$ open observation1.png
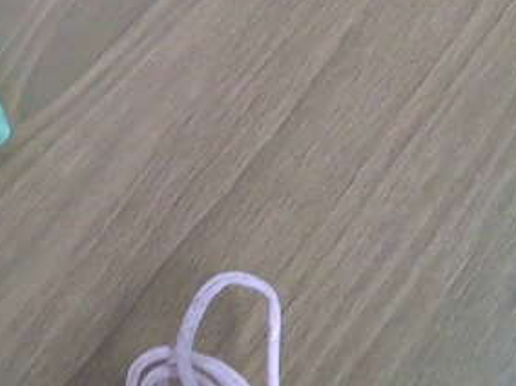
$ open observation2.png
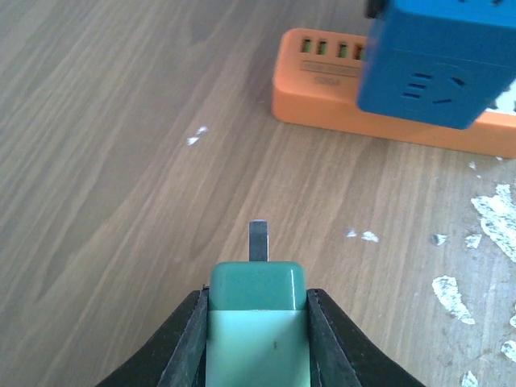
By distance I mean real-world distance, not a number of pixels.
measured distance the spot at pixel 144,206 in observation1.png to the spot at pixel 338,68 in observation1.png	2.7in.
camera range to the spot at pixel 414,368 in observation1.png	7.5in.
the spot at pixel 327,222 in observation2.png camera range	7.2in.
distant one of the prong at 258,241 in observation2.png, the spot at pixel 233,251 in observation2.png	The spot at pixel 233,251 in observation2.png.
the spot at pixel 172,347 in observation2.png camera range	2.4in.
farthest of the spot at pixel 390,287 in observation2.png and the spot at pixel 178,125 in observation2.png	The spot at pixel 178,125 in observation2.png.
